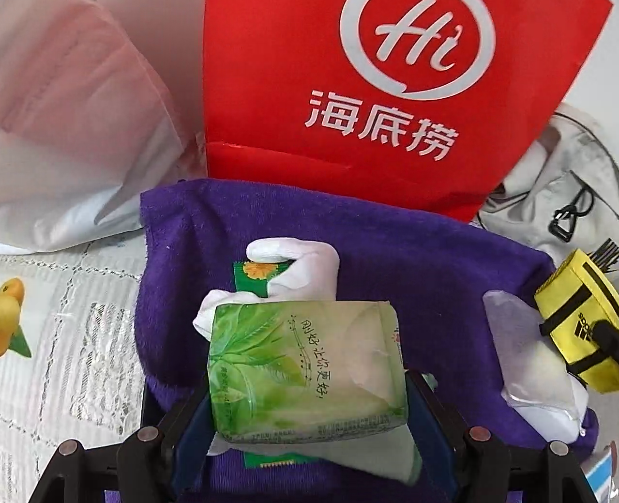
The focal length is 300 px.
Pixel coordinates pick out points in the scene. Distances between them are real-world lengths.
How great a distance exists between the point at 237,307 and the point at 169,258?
64 mm

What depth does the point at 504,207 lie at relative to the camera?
0.255 meters

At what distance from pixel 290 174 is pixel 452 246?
0.140 metres

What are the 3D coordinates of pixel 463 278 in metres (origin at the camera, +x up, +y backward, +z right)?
(-0.019, -0.228, 0.130)

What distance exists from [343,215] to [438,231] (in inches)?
3.05

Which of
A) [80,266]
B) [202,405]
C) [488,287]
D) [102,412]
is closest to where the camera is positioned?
[202,405]

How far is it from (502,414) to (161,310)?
0.241 meters

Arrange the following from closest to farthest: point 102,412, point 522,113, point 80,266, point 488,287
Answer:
1. point 102,412
2. point 522,113
3. point 80,266
4. point 488,287

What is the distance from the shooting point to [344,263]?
0.207 meters

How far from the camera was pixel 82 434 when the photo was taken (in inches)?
4.31

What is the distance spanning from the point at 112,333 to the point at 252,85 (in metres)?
0.171

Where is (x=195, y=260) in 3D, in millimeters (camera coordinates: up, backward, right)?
(-4, -164, -66)

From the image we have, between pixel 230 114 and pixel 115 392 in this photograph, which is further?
pixel 230 114

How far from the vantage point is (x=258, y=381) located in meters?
0.092

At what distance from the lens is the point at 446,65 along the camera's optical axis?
13.1 centimetres

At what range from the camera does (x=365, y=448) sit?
4.95 inches

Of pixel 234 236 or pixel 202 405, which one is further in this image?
pixel 234 236

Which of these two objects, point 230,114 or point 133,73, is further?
point 230,114

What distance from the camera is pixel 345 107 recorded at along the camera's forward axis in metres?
0.161

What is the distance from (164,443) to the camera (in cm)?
6.2

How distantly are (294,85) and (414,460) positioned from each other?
0.223 meters

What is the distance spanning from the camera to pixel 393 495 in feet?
0.399

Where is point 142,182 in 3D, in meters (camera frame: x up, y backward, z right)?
(0.049, -0.171, -0.109)
